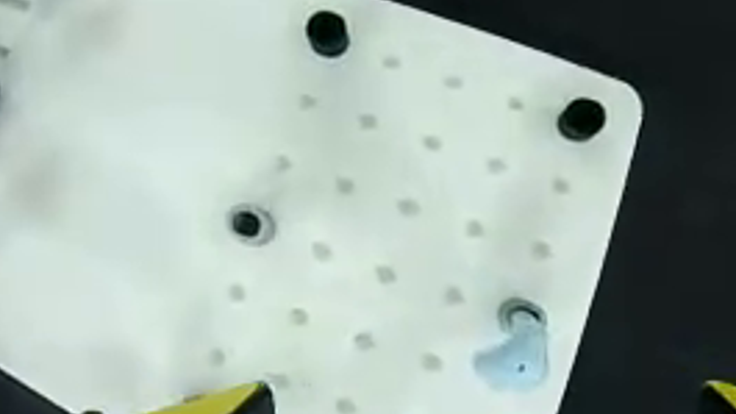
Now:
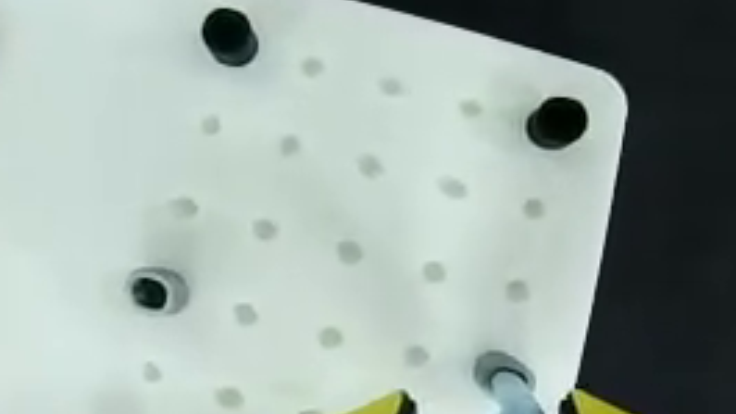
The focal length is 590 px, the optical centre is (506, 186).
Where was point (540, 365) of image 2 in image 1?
[554, 309]
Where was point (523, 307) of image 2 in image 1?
[544, 263]
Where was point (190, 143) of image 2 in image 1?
[287, 113]
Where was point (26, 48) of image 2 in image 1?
[151, 26]
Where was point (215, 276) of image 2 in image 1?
[299, 218]
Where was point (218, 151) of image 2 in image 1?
[309, 121]
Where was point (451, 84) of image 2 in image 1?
[501, 84]
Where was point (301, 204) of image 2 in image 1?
[374, 167]
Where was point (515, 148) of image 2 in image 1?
[548, 138]
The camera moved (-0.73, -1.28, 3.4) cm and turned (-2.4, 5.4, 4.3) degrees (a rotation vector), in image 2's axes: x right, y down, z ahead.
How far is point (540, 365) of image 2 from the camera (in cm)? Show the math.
Same point in image 1: (554, 309)
Lens distortion: small
Corrected for the turn = (554, 309) rotated by (2.4, -5.4, -4.3) degrees = (506, 281)
Disparity in y = 281 - 365 = -84 px
Pixels from centre = 281 - 186 = 95 px
Depth = (focal length × move down - pixels from centre × move ahead) / disparity = (590 × (-1.28) - 95 × 3.4) / (-84) = (-755.2 - 323) / (-84) = -1078.2 / (-84) = 12.8 cm
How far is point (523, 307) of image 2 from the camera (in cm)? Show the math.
Same point in image 1: (544, 263)
Lens distortion: small
Corrected for the turn = (544, 263) rotated by (2.4, -5.4, -4.3) degrees = (493, 237)
Disparity in y = 237 - 307 = -70 px
Pixels from centre = 237 - 186 = 51 px
Depth = (focal length × move down - pixels from centre × move ahead) / disparity = (590 × (-1.28) - 51 × 3.4) / (-70) = (-755.2 - 173.4) / (-70) = -928.6 / (-70) = 13.3 cm
